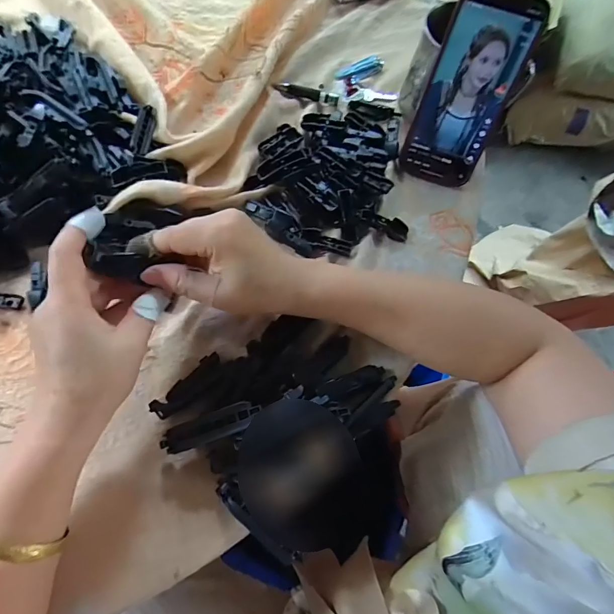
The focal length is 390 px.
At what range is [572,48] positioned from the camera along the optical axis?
1540 millimetres

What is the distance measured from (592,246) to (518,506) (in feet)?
3.096

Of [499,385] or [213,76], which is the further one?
[213,76]

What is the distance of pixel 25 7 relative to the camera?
47.0cm

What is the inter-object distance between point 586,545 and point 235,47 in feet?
1.814

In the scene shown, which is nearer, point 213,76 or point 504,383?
point 504,383

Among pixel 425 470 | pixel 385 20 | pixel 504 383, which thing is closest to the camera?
pixel 504 383

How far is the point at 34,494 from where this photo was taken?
20.8cm

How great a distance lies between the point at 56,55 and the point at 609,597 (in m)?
0.619

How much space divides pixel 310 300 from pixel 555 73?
187.1 cm

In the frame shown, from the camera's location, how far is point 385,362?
334 millimetres

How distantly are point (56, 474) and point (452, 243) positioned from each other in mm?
372

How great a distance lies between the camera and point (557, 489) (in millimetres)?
231

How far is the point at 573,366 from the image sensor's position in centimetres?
29.6

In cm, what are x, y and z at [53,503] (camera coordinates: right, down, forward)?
(-14.8, 11.4, 22.1)

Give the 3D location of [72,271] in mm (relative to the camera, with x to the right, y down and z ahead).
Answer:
(-142, -22, 229)

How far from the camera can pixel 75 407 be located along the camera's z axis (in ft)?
0.714

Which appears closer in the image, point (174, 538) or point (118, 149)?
point (174, 538)

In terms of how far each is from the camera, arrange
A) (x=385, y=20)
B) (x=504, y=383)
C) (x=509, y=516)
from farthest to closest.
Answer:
(x=385, y=20), (x=504, y=383), (x=509, y=516)

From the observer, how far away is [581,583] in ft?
0.673

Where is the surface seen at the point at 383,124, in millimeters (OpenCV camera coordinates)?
(85, -205, 439)

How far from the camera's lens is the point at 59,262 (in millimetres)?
227

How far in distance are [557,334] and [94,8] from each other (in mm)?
601
